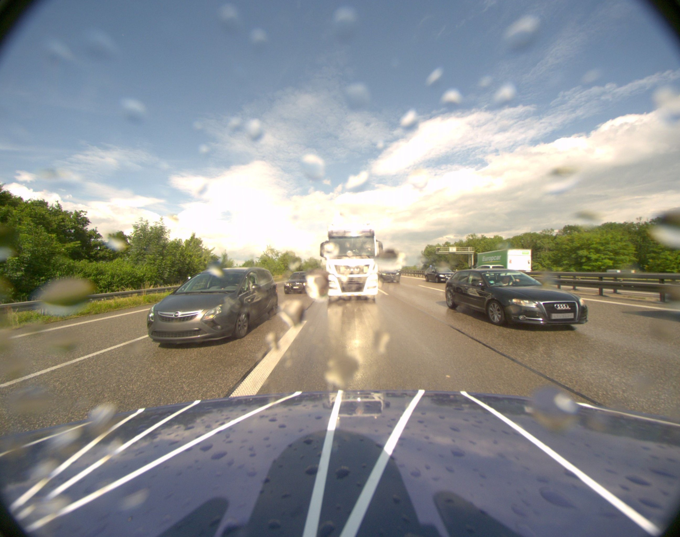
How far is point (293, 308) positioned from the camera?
10.3m

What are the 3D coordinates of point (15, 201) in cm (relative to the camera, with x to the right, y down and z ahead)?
(-1993, -427, 1460)

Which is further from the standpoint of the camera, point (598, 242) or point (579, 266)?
point (579, 266)

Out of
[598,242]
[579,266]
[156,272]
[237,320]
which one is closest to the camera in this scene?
[237,320]

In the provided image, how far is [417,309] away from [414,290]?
7.01 meters

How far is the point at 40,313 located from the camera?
8.54 meters

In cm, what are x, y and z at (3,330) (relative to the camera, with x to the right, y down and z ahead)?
(-1023, 180, 723)

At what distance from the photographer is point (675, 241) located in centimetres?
3521

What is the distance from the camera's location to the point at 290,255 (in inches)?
2652

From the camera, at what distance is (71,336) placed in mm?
6775

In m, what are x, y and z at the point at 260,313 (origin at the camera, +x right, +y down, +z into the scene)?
(-2.27, 1.20, 6.73)

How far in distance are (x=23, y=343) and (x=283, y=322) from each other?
21.5ft

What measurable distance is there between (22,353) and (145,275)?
12.6m

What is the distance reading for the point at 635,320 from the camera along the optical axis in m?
6.44

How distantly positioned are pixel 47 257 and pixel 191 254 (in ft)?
32.2

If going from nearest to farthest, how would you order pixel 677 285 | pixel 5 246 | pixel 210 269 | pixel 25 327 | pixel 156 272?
pixel 677 285 < pixel 25 327 < pixel 5 246 < pixel 156 272 < pixel 210 269

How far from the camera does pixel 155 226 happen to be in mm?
18324

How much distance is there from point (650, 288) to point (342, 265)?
11402 mm

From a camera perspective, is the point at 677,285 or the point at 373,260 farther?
the point at 373,260

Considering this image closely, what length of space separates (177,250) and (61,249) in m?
7.13

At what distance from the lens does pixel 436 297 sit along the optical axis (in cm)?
1220

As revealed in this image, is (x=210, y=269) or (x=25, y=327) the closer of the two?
(x=25, y=327)

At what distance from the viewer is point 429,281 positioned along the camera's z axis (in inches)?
942
